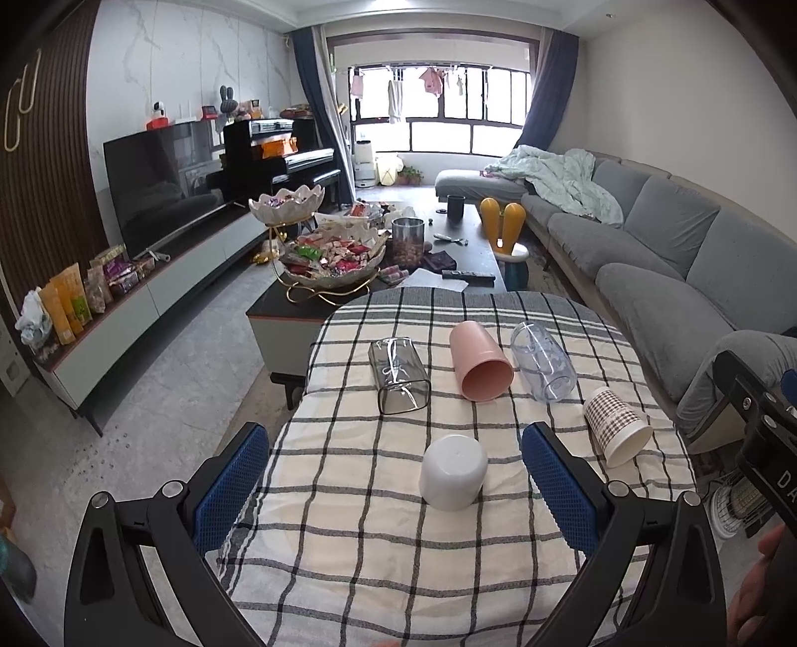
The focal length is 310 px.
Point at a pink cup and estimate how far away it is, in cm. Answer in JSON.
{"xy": [479, 347], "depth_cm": 38.8}
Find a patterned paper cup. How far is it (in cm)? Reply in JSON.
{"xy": [621, 432], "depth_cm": 27.2}
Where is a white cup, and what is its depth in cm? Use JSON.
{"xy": [455, 461], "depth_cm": 26.5}
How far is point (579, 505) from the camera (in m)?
0.062
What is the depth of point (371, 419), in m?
0.383
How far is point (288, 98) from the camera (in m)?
2.579
